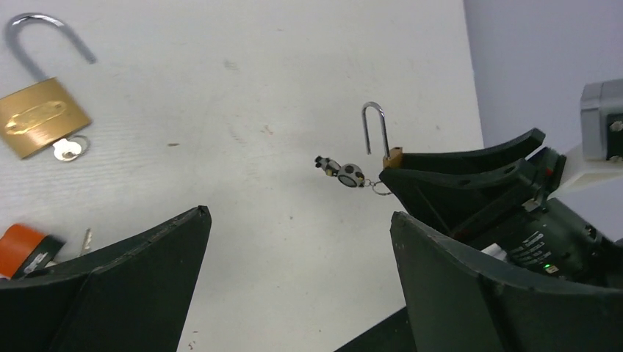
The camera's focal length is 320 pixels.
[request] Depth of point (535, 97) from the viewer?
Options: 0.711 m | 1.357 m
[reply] 0.711 m
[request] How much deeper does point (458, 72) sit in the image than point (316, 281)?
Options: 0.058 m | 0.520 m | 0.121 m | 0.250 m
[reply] 0.250 m
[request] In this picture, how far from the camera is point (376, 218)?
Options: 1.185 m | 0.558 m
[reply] 0.558 m
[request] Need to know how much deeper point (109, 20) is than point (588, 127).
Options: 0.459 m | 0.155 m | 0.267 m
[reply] 0.155 m
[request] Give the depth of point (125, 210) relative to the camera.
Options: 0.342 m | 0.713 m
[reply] 0.342 m
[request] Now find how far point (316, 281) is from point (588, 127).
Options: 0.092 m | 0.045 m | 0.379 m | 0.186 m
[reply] 0.379 m
